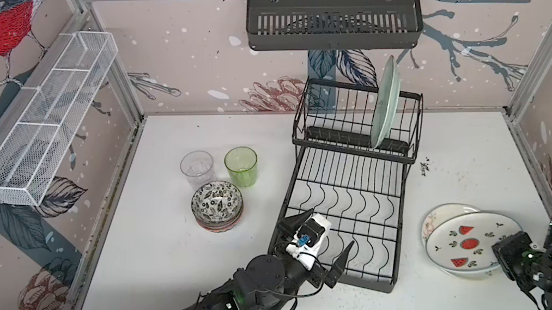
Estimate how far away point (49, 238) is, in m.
0.873
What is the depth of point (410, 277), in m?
0.896
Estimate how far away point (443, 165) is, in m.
1.099
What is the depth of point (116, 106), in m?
1.185
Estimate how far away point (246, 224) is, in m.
0.988
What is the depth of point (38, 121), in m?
0.782
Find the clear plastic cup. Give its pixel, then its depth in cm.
(199, 167), 106.7 cm
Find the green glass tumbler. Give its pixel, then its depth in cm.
(242, 170), 99.0 cm
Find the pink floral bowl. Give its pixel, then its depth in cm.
(213, 201), 97.4 cm
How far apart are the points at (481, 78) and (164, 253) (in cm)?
100.9
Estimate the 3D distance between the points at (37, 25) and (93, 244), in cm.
53.6
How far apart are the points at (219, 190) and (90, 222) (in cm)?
36.6
